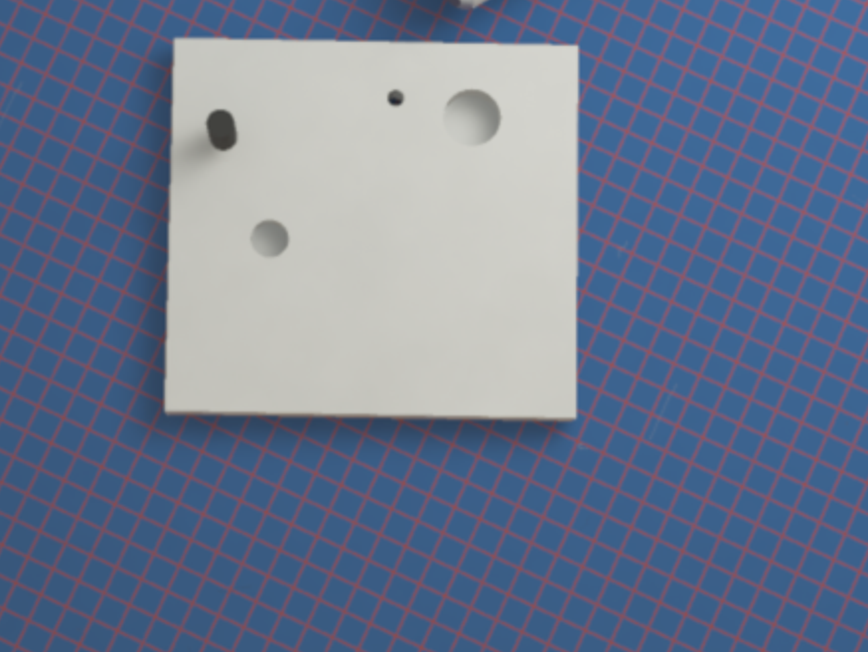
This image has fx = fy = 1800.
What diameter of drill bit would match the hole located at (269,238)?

~1.9 cm

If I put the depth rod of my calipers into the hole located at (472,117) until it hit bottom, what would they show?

~1.2 cm

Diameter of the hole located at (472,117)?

~2.8 cm

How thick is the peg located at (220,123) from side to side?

~1.4 cm

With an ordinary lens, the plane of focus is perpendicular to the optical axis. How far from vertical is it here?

~82°

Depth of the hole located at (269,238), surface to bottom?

~1.1 cm

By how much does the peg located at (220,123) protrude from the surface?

~2.8 cm

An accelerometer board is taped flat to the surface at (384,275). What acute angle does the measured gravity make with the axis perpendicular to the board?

~0°

